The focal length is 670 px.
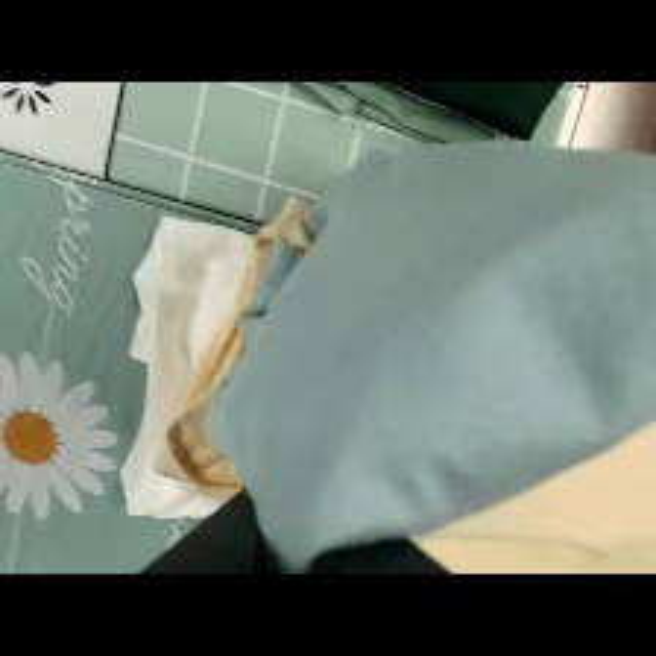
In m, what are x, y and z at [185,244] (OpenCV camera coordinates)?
(-0.066, -0.081, 0.454)

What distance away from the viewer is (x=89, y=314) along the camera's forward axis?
46.9 centimetres

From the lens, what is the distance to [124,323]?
0.47 metres

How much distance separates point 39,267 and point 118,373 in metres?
0.09

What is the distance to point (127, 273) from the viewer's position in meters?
0.47

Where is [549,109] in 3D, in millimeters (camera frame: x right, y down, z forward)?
(174, -168, 444)

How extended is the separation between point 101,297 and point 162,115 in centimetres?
13.0

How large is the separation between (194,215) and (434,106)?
176 millimetres

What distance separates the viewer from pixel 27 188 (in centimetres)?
45.2

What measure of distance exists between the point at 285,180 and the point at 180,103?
87 mm

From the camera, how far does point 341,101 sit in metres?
0.45

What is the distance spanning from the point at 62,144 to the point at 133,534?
0.920ft

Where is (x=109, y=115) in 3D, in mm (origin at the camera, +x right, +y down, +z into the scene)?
(-117, -167, 451)

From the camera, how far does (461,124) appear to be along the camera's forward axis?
17.64 inches

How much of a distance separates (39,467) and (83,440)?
3.7 cm

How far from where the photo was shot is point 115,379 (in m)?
0.48

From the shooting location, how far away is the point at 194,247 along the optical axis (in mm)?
453

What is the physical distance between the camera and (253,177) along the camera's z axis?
1.519ft
